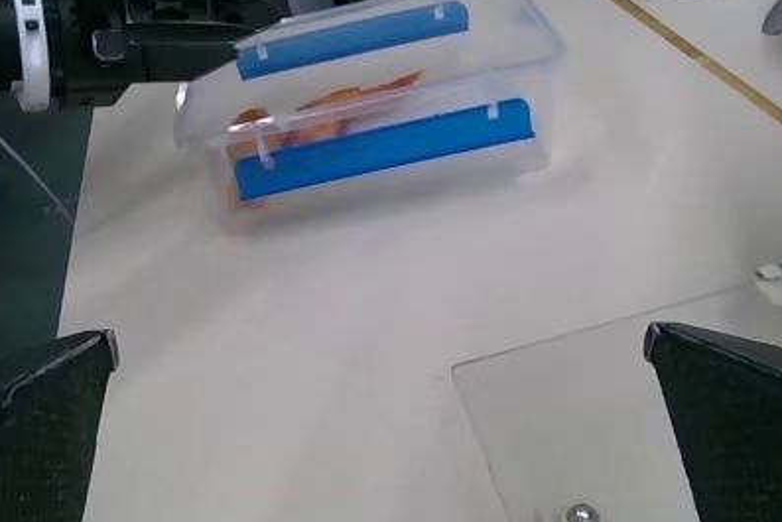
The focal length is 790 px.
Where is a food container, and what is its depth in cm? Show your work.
Location: (416, 89)
Edge pixels: (190, 147), (560, 58)
Size in the image = sqrt((560 - 190)^2 + (147 - 58)^2) = 381 px
True size ≈ 18.3 cm
Depth = focal length * true size / size in the image = 790 * 18.3 / 381 = 37.9 cm
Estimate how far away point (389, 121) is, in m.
0.381
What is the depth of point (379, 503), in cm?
27.3
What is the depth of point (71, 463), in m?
0.086
